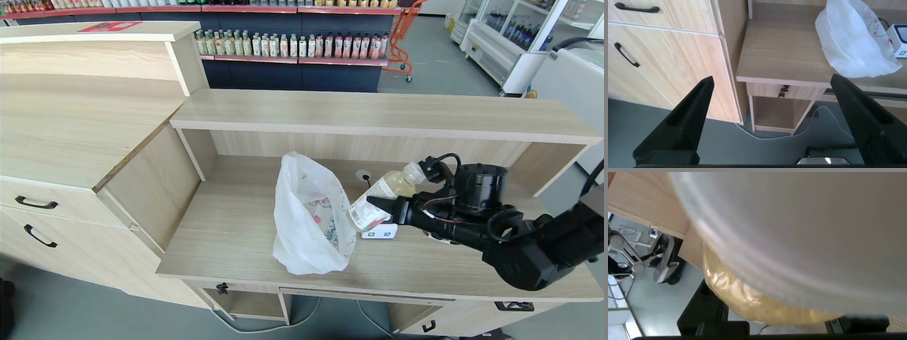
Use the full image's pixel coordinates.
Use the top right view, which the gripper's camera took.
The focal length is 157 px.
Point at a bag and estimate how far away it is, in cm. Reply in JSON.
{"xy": [851, 38], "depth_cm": 46.0}
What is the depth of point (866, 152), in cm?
8.8
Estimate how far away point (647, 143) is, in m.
0.072
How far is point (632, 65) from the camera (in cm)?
62.3
